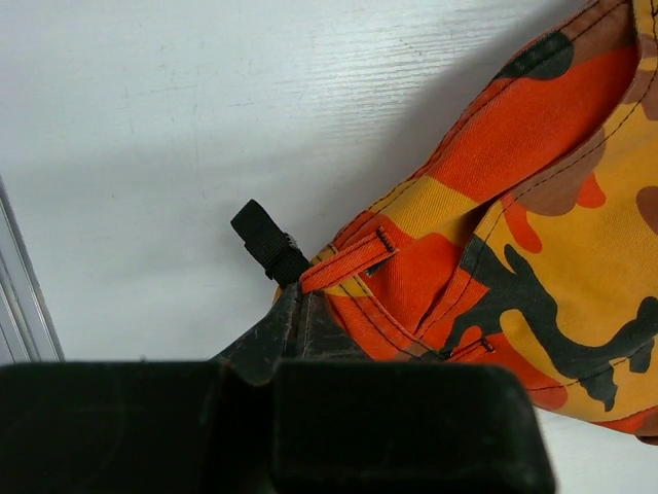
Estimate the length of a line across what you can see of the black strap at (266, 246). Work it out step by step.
Physical span ~ 1.4 cm
Endpoints: (253, 256), (283, 233)
Span in the image = sqrt((283 - 253)**2 + (256 - 233)**2) = 38 px
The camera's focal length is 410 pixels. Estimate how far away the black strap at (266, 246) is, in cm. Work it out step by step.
Distance from the camera = focal length * physical span / span in the image = 410 * 1.4 / 38 = 15.1 cm
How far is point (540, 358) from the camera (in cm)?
19.2
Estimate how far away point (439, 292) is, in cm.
18.0
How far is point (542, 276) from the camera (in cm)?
18.9
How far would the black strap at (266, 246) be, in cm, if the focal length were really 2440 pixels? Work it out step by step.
Distance from the camera = focal length * physical span / span in the image = 2440 * 1.4 / 38 = 89.9 cm
